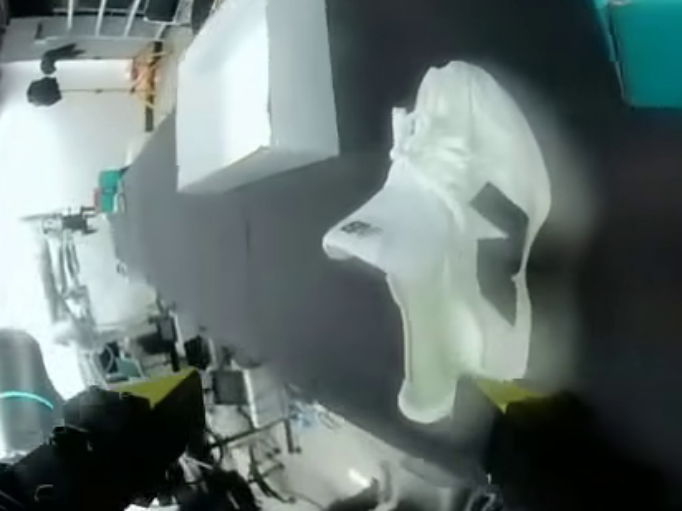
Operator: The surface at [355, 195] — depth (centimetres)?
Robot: about 41.7 centimetres
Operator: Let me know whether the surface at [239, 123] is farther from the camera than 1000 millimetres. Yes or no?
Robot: no
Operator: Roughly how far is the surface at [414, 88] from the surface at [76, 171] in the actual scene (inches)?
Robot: about 179.7 inches
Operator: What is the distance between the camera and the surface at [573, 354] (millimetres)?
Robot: about 243 millimetres
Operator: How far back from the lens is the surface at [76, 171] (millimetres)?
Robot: about 3328 millimetres
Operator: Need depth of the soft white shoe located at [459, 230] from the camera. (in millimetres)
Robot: about 216 millimetres
